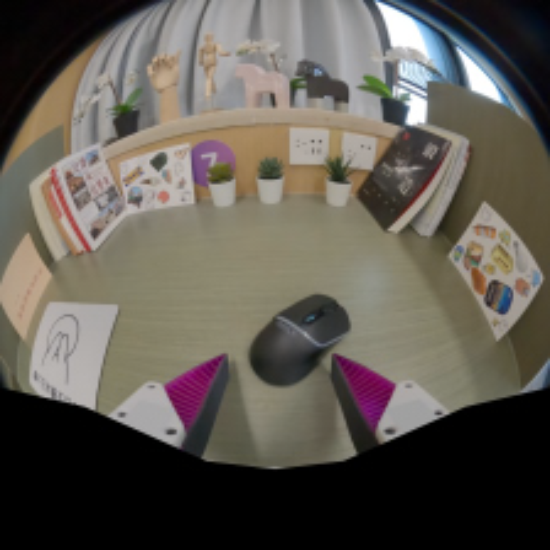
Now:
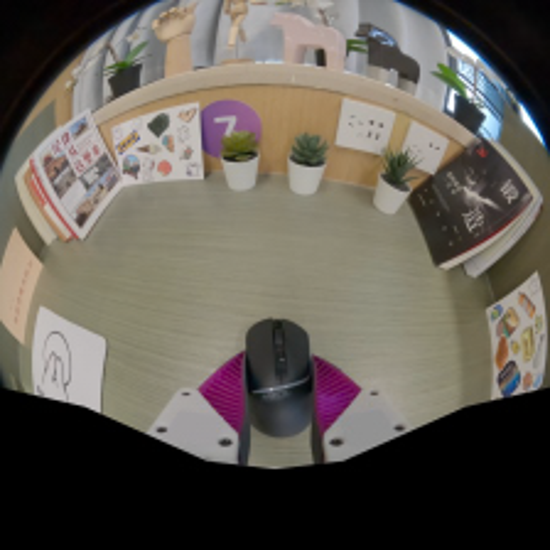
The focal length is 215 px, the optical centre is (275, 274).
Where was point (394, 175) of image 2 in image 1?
[336, 175]
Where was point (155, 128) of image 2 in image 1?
[156, 164]
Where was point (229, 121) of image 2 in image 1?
[212, 156]
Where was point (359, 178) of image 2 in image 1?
[313, 187]
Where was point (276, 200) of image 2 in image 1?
[251, 209]
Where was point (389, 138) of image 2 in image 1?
[328, 150]
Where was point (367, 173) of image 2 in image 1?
[317, 181]
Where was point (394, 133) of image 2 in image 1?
[331, 145]
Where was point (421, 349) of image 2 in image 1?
[384, 280]
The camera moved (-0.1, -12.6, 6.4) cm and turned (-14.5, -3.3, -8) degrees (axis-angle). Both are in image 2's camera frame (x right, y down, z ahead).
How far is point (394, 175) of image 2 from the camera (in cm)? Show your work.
Same point in image 1: (336, 175)
Lens distortion: too large to triangulate
Depth by eye ≈ 27.3 cm
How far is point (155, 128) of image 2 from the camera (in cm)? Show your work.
Same point in image 1: (156, 164)
Lens distortion: too large to triangulate
Depth by eye ≈ 26.4 cm
